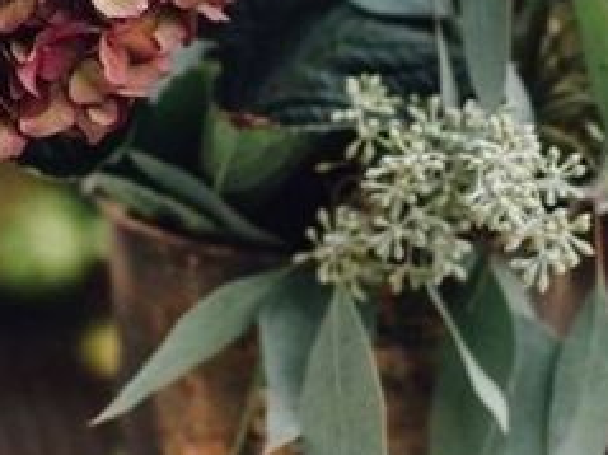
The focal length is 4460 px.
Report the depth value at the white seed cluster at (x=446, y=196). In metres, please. 1.070 meters.
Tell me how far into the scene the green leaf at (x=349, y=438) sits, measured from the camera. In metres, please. 1.084 meters.
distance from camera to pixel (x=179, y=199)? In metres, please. 1.126 meters.
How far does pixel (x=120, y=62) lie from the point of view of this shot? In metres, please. 1.000 meters.
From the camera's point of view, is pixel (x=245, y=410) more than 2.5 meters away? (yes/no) No.
